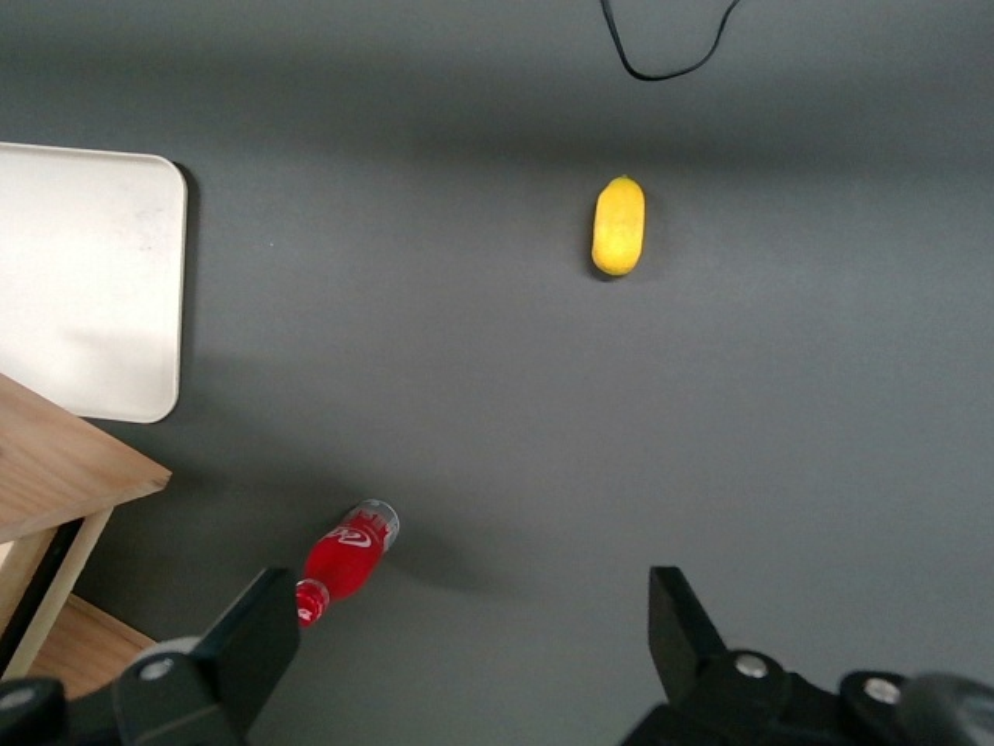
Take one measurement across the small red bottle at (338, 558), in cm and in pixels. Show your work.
Real span ≈ 5.1 cm
Edge pixels: (320, 540), (363, 583)
Apparent span = √((363 − 320)² + (583 − 540)²) = 61 px
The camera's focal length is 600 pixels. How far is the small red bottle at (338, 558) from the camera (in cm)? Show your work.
Distance = focal length × real span / apparent span = 600 × 5.1 / 61 = 50.2 cm
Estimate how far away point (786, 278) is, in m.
0.57
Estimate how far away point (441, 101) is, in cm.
57.7
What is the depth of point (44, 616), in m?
0.39
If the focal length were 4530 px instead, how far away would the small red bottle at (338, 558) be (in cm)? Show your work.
Distance = focal length × real span / apparent span = 4530 × 5.1 / 61 = 378.7 cm
